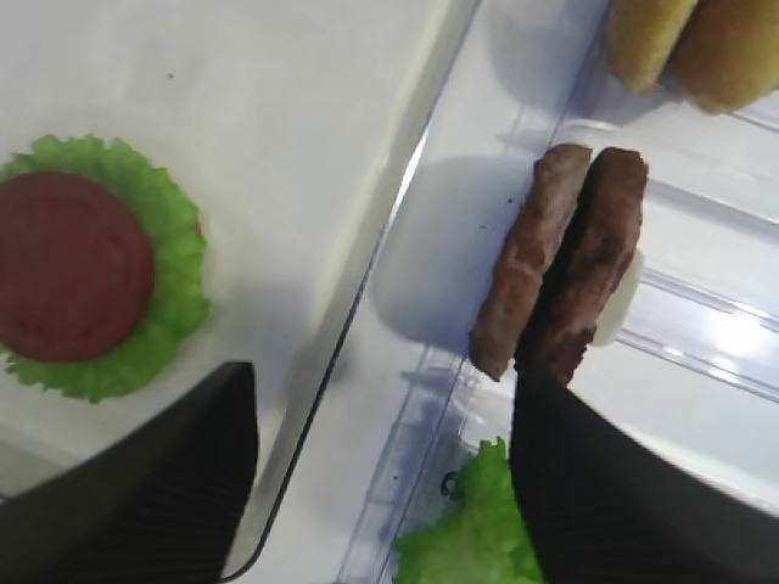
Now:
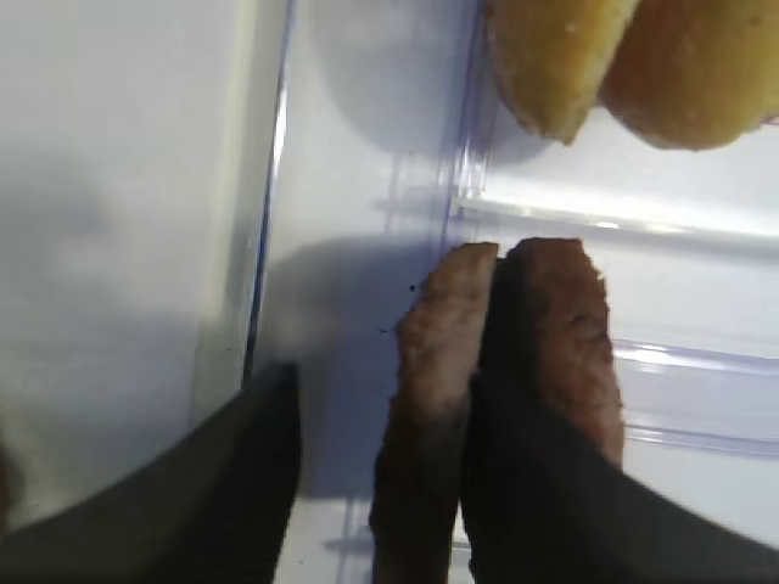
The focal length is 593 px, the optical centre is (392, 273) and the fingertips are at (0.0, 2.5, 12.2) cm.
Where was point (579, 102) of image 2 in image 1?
[658, 55]
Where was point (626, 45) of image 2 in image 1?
[692, 23]
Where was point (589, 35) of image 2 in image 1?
[670, 10]
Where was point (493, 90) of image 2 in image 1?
[604, 65]
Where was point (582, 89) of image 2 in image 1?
[660, 44]
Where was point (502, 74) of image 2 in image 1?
[611, 38]
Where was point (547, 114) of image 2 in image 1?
[636, 61]
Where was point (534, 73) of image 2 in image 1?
[635, 29]
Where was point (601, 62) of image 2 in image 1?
[676, 27]
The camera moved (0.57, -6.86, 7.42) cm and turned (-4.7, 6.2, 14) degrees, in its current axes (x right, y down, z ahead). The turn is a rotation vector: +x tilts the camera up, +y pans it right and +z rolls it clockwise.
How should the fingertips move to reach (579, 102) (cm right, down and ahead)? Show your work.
Match in image 1: (658, 55)
Lens distortion: small
Without the rotation = (658, 55) rotated by (4.7, -6.2, -14) degrees = (528, -43)
Shift in y = -43 − 102 = -145 px
Pixels from centre = -43 − 273 = -316 px
Depth = (focal length × move down − pixels from centre × move ahead) / shift = (593 × (-6.86) − (-316) × 7.42) / (-145) = (-4067.98 − (-2344.72)) / (-145) = -1723.26 / (-145) = 11.9 cm
Right of the camera = (x − centre x) × depth / focal length = (579 − 392) × 11.9 / 593 = 3.8 cm
Down from the camera = (y − centre y) × depth / focal length = (102 − 273) × 11.9 / 593 = -3.4 cm
From the fingertips = (right, down, depth) − fingertips = (3.8, -3.4, 11.9) − (0.0, 2.5, 12.2) = (3.8, -5.9, -0.3) cm
Would the fingertips close on that exact spot? no
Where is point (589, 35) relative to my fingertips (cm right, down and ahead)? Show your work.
Match in image 1: (670, 10)
Lens distortion: small
Without the rotation = (670, 10) rotated by (4.7, -6.2, -14) degrees = (529, -92)
Shift in y = -92 − 35 = -127 px
Pixels from centre = -92 − 273 = -365 px
Depth = (focal length × move down − pixels from centre × move ahead) / shift = (593 × (-6.86) − (-365) × 7.42) / (-127) = (-4067.98 − (-2708.3)) / (-127) = -1359.68 / (-127) = 10.7 cm
Right of the camera = (x − centre x) × depth / focal length = (589 − 392) × 10.7 / 593 = 3.6 cm
Down from the camera = (y − centre y) × depth / focal length = (35 − 273) × 10.7 / 593 = -4.3 cm
From the fingertips = (right, down, depth) − fingertips = (3.6, -4.3, 10.7) − (0.0, 2.5, 12.2) = (3.6, -6.8, -1.5) cm
Would the fingertips close on that exact spot? no
